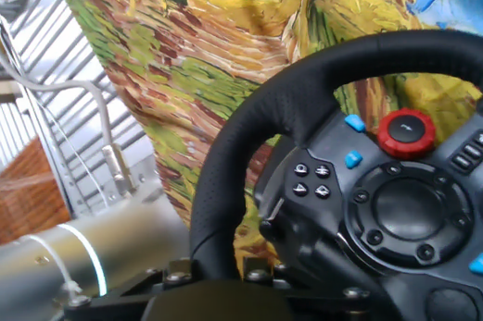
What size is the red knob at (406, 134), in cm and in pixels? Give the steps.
Actual size ≈ 2.9 cm
Opposite edges: (402, 159), (411, 109)
Apparent size = √((411 − 402)² + (159 − 109)²) = 51 px
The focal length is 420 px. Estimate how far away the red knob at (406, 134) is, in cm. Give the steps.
Distance = focal length × actual size ÷ apparent size = 420 × 2.9 ÷ 51 = 23.9 cm
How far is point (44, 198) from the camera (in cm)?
97.4
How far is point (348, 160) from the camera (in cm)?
25.2
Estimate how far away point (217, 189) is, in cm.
27.7
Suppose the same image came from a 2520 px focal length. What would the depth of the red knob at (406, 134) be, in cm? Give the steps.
Distance = focal length × actual size ÷ apparent size = 2520 × 2.9 ÷ 51 = 143.3 cm
